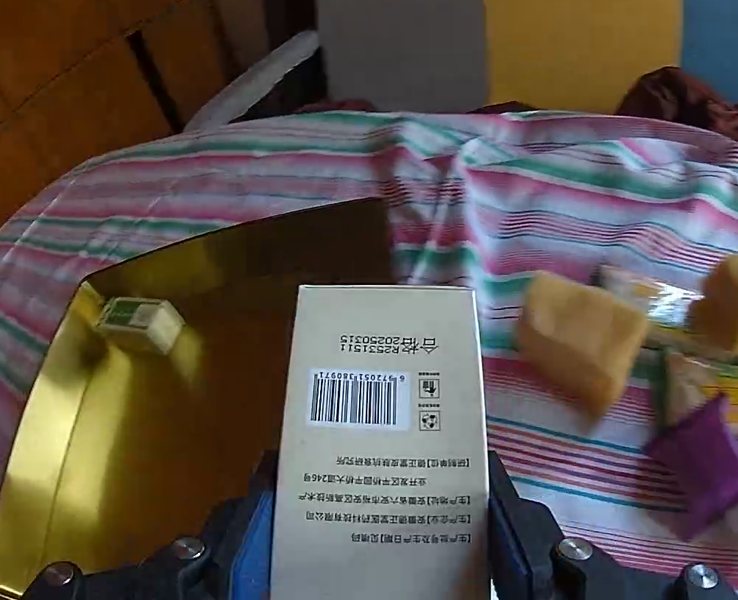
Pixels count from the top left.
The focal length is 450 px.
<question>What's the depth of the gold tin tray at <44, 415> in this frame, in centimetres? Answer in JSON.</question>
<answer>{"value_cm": 27.0}</answer>
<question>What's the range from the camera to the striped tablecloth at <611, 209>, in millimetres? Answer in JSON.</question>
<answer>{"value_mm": 321}</answer>
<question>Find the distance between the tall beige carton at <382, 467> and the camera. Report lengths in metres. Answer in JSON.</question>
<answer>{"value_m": 0.100}</answer>
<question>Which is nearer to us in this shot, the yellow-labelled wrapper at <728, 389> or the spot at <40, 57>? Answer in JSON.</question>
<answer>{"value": "yellow-labelled wrapper at <728, 389>"}</answer>
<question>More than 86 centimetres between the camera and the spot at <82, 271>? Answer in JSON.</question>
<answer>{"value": false}</answer>
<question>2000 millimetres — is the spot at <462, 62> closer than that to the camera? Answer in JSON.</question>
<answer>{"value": true}</answer>
